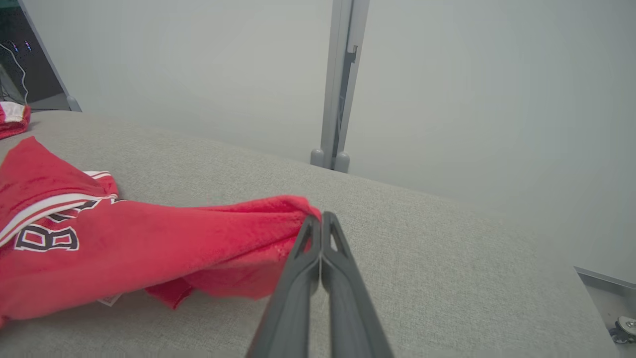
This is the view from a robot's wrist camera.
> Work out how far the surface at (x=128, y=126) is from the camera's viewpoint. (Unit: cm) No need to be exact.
48cm.
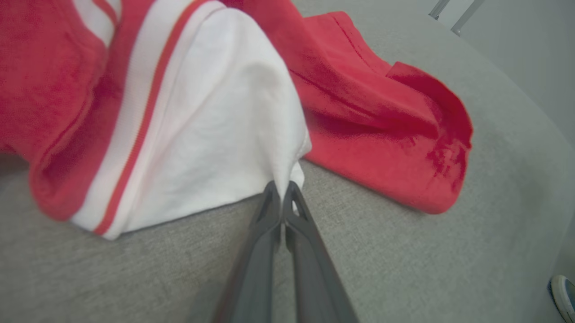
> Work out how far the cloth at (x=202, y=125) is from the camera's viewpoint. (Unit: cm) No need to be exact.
9cm.
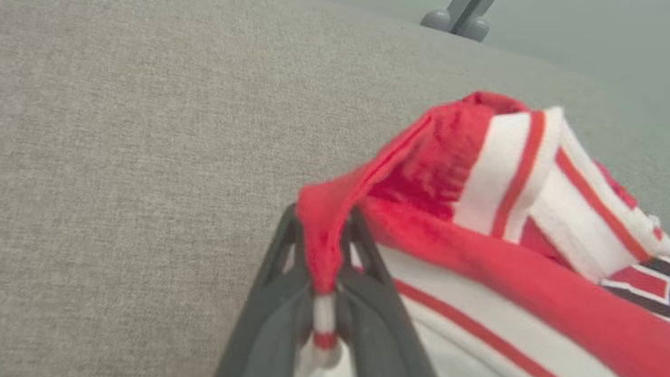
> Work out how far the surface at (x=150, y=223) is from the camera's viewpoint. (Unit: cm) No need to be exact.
16cm.
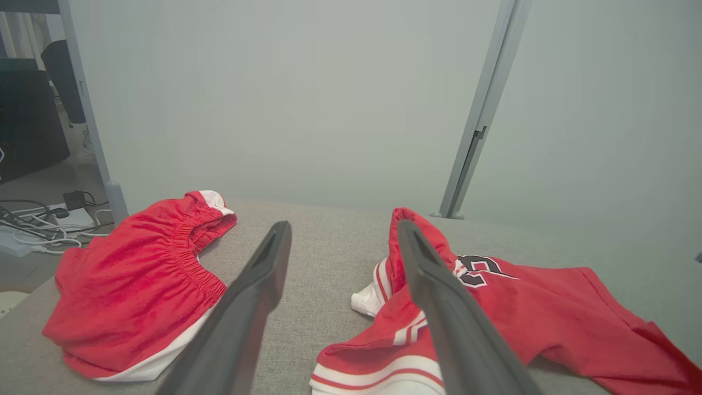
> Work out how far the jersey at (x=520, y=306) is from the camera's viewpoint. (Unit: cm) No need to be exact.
24cm.
